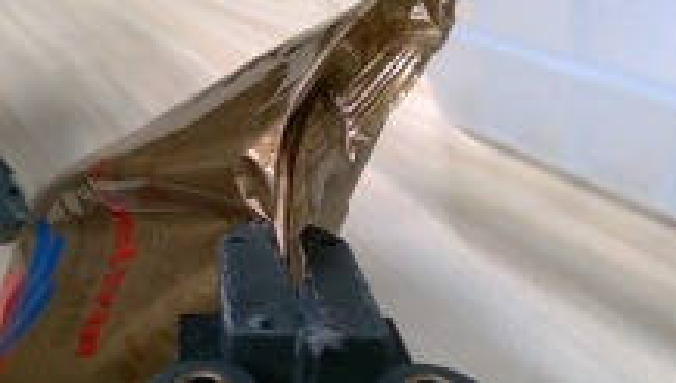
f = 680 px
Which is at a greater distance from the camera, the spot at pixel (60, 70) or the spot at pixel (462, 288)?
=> spot at pixel (60, 70)
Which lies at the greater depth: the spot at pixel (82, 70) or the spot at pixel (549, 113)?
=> spot at pixel (82, 70)
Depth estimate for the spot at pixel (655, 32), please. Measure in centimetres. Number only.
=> 14
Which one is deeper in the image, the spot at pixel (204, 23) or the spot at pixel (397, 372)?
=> spot at pixel (204, 23)
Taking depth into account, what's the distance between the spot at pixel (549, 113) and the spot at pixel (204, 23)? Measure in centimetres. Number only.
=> 19
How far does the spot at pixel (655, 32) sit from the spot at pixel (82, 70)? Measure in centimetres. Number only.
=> 26
